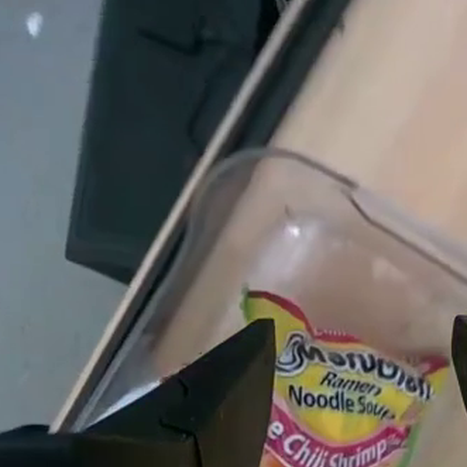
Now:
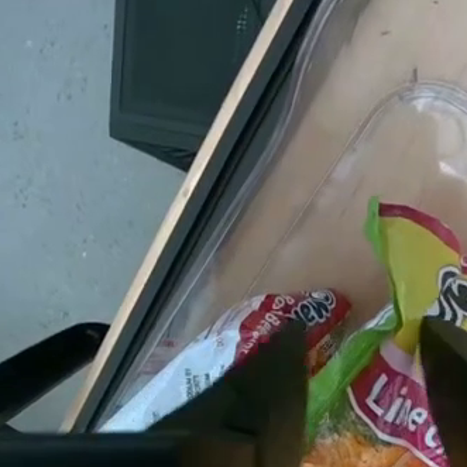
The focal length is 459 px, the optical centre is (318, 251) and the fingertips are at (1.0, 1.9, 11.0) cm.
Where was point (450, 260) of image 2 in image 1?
[297, 326]
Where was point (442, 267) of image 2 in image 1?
[290, 330]
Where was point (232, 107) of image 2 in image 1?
[162, 239]
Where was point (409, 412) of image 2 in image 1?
[269, 425]
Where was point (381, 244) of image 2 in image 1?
[245, 313]
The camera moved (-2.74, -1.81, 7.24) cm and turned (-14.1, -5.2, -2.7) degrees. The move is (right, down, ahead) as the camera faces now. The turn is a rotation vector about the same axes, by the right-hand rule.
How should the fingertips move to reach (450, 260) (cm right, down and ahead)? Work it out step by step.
In image 1: (297, 326)
Lens distortion: small
Corrected for the turn = (297, 326) rotated by (14.1, 5.2, 2.7) degrees = (338, 212)
Shift in x = 338 - 450 = -112 px
Pixels from centre = 338 - 318 = 20 px
Depth = (focal length * move right - pixels from centre * move ahead) / shift = (459 * (-2.74) - 20 * 7.24) / (-112) = (-1257.66 - 144.8) / (-112) = -1402.46 / (-112) = 12.5 cm
Right of the camera = (x - centre x) * depth / focal length = (450 - 318) * 12.5 / 459 = 3.6 cm
Down from the camera = (y - centre y) * depth / focal length = (260 - 251) * 12.5 / 459 = 0.2 cm
From the fingertips = (right, down, depth) - fingertips = (3.6, 0.2, 12.5) - (1.0, 1.9, 11.0) = (2.6, -1.7, 1.5) cm
Between the fingers? no
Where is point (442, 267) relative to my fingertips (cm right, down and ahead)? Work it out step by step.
In image 1: (290, 330)
Lens distortion: small
Corrected for the turn = (290, 330) rotated by (14.1, 5.2, 2.7) degrees = (331, 216)
Shift in x = 331 - 442 = -111 px
Pixels from centre = 331 - 318 = 13 px
Depth = (focal length * move right - pixels from centre * move ahead) / shift = (459 * (-2.74) - 13 * 7.24) / (-111) = (-1257.66 - 94.12) / (-111) = -1351.78 / (-111) = 12.2 cm
Right of the camera = (x - centre x) * depth / focal length = (442 - 318) * 12.2 / 459 = 3.3 cm
Down from the camera = (y - centre y) * depth / focal length = (267 - 251) * 12.2 / 459 = 0.4 cm
From the fingertips = (right, down, depth) - fingertips = (3.3, 0.4, 12.2) - (1.0, 1.9, 11.0) = (2.3, -1.5, 1.2) cm
Between the fingers? no
